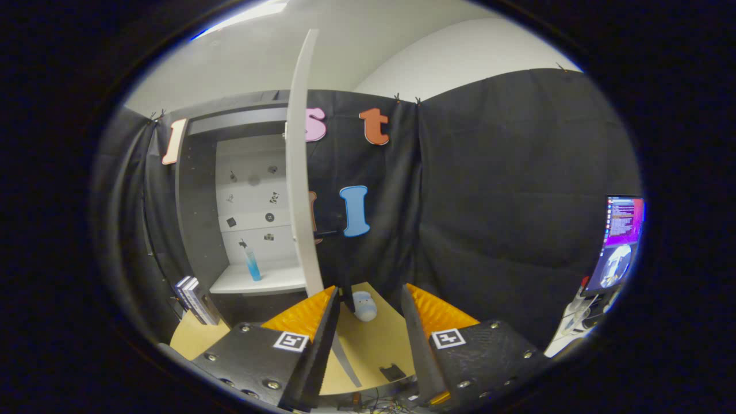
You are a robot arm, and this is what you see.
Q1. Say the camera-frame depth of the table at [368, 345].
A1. 527 mm

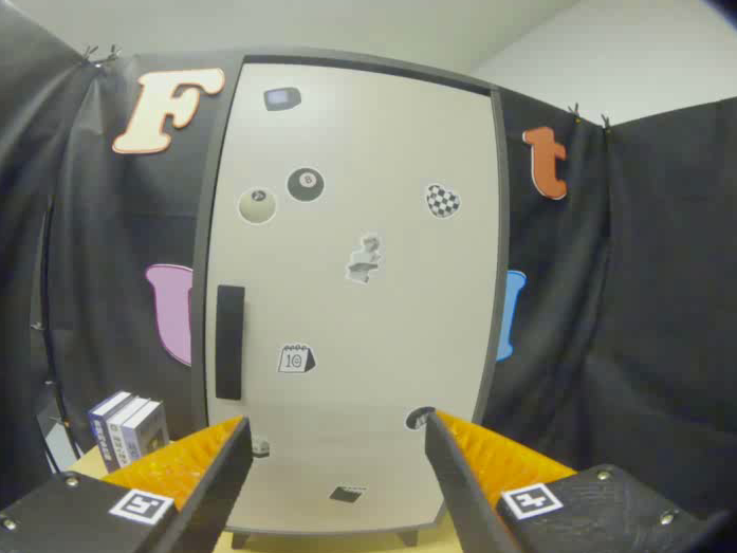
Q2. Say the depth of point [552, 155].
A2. 906 mm

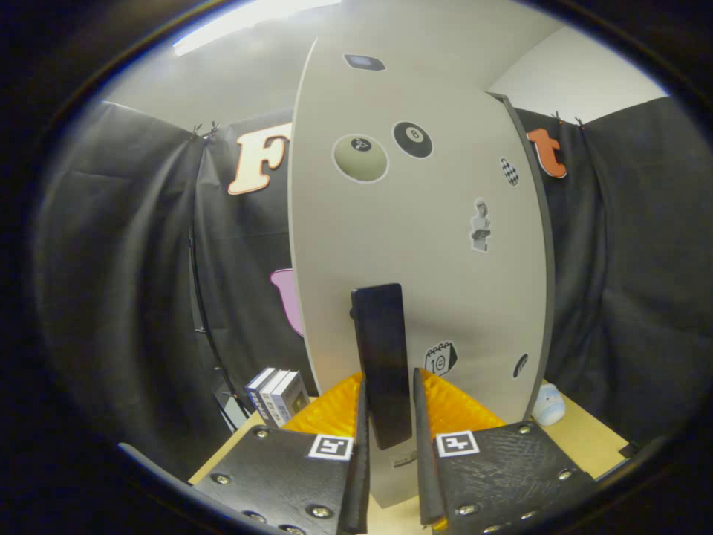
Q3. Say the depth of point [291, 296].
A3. 746 mm

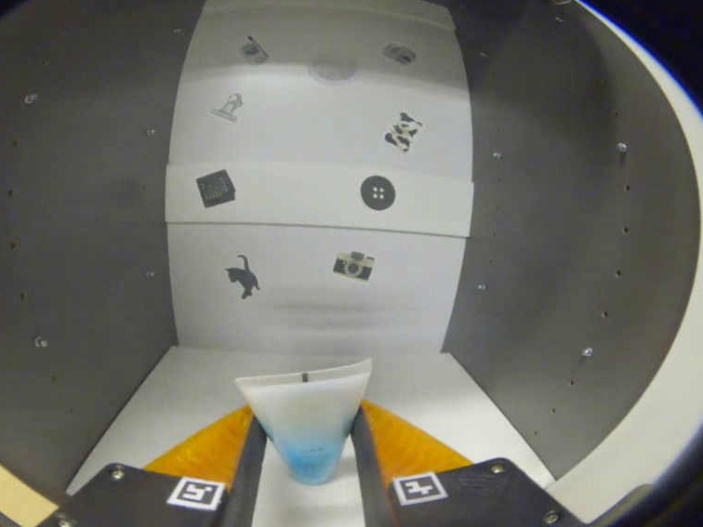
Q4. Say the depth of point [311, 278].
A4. 319 mm

